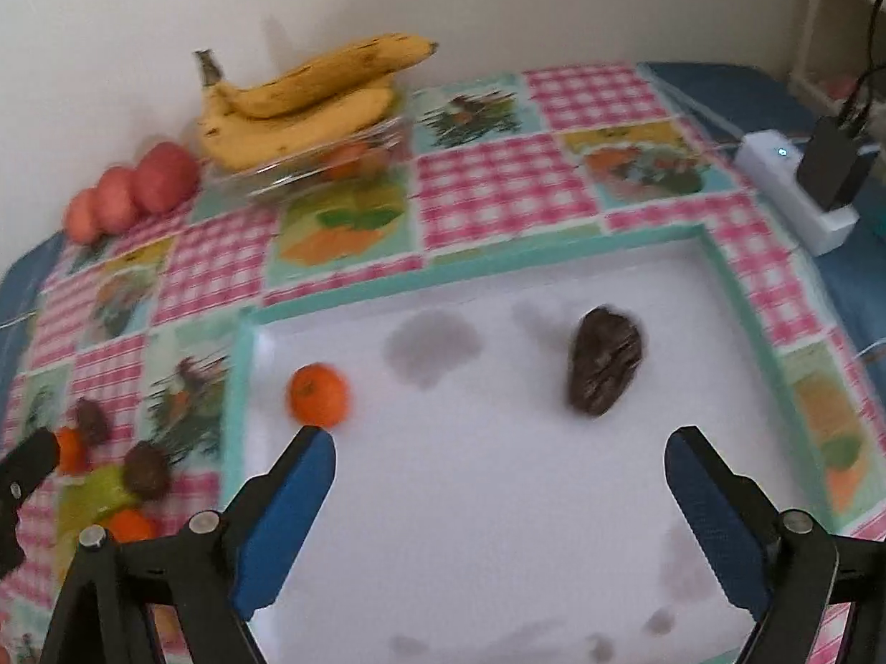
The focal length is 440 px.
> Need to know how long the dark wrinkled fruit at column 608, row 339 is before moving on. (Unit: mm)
51
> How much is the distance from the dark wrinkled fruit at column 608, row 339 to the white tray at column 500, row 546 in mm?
112
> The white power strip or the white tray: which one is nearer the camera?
white tray
